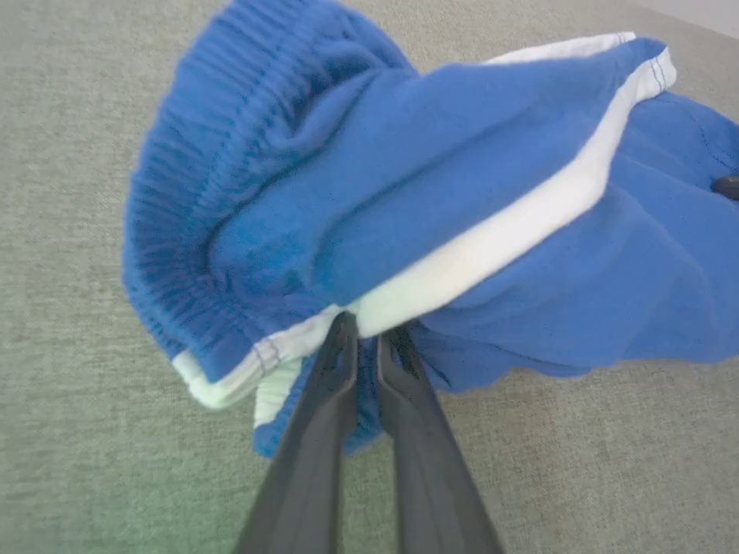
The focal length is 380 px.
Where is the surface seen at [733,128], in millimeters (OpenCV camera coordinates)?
(187, -76, 180)

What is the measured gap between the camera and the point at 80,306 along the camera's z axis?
0.345ft

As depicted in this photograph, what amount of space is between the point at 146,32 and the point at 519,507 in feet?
0.727

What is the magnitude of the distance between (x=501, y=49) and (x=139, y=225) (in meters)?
0.203

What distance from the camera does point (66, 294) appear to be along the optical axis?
0.346 ft

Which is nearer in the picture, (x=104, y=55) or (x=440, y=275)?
(x=440, y=275)

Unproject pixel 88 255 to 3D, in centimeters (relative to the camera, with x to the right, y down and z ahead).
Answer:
(-8.1, -0.6, 11.0)

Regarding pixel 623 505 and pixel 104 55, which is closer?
pixel 623 505

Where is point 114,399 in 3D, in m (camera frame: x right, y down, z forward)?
(-0.066, 0.032, 0.099)

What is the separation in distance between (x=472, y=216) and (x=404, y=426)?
4.9 centimetres

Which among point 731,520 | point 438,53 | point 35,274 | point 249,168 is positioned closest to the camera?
point 249,168

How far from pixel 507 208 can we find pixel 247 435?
89 millimetres

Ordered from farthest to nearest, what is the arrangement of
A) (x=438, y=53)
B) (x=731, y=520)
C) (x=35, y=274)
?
(x=438, y=53) > (x=731, y=520) > (x=35, y=274)

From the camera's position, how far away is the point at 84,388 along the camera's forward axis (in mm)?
99

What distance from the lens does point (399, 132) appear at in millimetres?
82

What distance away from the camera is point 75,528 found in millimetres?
90

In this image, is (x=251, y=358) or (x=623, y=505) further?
(x=623, y=505)

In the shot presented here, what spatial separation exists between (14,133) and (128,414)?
0.332ft

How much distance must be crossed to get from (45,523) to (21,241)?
75 millimetres

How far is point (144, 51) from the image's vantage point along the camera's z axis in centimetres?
14.7

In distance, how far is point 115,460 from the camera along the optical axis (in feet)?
0.313

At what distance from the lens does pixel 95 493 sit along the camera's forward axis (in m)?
0.093

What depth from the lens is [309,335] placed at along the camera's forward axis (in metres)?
0.095
